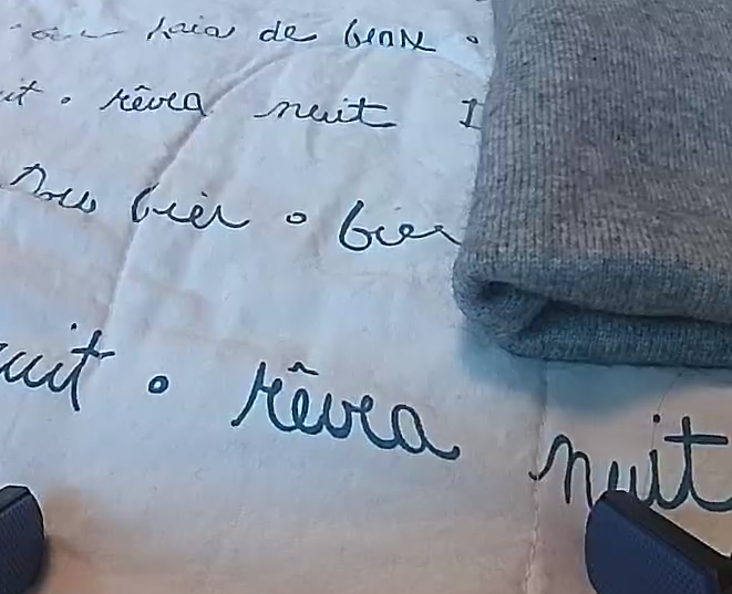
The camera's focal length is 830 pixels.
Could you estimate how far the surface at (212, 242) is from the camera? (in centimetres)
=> 20.5 cm
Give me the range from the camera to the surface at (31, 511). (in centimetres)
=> 12.7 cm
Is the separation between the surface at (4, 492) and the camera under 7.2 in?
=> yes
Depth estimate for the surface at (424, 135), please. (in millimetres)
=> 254 mm
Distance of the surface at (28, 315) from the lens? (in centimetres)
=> 17.8 cm
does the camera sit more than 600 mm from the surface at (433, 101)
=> no
